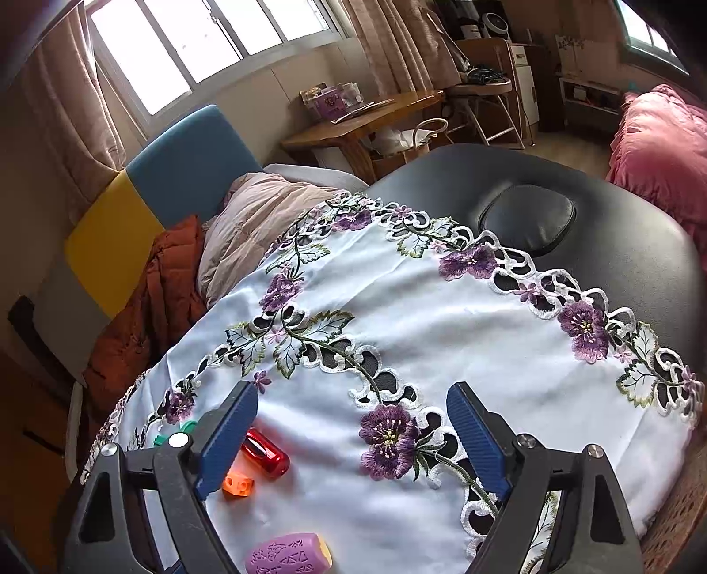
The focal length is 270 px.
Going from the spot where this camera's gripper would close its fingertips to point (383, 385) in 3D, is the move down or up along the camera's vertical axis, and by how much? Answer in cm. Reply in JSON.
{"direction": "down", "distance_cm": 2.7}

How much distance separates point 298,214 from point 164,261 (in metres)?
0.368

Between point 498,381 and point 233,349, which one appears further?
point 233,349

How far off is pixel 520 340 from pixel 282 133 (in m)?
1.247

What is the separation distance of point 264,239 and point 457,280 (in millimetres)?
366

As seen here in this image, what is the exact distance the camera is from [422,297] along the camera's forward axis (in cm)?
25.6

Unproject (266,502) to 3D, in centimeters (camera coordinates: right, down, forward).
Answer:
(-7.5, 16.8, 18.3)

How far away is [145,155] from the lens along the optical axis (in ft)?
1.906

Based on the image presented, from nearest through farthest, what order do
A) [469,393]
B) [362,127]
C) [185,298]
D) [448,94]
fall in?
1. [469,393]
2. [185,298]
3. [362,127]
4. [448,94]

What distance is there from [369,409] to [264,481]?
11.8 cm

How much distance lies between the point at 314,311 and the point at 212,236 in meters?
0.454

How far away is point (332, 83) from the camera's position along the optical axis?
0.997m

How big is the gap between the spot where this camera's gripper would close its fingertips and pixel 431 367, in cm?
10.3

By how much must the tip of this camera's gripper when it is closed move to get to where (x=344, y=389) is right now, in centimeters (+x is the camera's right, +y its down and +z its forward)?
(-0.8, 3.3, 9.9)

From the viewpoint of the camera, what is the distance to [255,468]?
0.684 feet

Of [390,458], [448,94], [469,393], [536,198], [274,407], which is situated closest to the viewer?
[469,393]

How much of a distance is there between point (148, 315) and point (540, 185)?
846mm

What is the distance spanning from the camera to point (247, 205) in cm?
53.0

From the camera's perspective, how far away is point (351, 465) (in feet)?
0.601

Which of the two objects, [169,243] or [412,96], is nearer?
[169,243]

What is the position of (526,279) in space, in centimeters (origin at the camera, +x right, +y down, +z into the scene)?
(16.5, -2.8, 21.9)

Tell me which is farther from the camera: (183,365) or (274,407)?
(183,365)

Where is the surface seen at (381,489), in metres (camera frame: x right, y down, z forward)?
(0.021, 0.130, 0.163)

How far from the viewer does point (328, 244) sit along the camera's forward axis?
1.213 ft

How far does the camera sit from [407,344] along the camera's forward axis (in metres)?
0.231

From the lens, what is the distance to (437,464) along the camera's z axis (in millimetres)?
160

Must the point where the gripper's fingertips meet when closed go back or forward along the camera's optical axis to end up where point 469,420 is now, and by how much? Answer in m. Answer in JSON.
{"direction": "back", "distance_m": 0.041}
